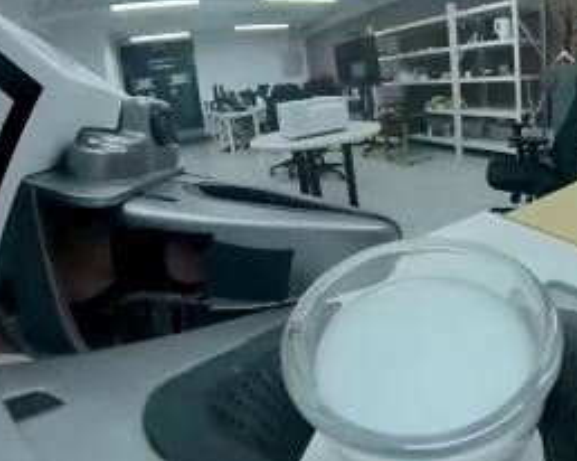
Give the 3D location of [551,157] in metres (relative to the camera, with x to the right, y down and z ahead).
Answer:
(1.543, -0.382, 1.582)

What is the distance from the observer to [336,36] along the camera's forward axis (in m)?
5.46

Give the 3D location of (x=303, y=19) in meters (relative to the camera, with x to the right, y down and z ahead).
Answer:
(0.026, -3.754, 5.552)

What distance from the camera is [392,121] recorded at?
4.26m

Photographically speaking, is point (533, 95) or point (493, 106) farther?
point (493, 106)

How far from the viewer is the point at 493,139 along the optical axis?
3.61m

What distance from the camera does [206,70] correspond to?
6.36 m

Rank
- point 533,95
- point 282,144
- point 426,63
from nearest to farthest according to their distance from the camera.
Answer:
point 282,144
point 533,95
point 426,63

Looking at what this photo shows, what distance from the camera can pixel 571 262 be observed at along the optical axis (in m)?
0.48

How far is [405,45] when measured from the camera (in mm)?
4457

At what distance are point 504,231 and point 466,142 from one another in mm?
3702

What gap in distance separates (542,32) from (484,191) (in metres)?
2.04

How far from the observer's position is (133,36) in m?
6.16

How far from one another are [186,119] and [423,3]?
205.22 inches

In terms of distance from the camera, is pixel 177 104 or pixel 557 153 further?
pixel 177 104

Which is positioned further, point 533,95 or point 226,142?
point 226,142

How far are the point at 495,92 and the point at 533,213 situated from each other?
3.72m

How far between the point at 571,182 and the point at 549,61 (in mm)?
2304

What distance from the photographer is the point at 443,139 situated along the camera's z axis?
4.02 m

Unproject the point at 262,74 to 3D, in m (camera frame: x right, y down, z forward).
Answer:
(-0.653, -2.994, 6.529)

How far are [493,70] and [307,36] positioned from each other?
407.6cm

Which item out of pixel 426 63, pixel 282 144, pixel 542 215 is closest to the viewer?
pixel 542 215

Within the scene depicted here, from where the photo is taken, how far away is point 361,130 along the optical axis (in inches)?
92.59
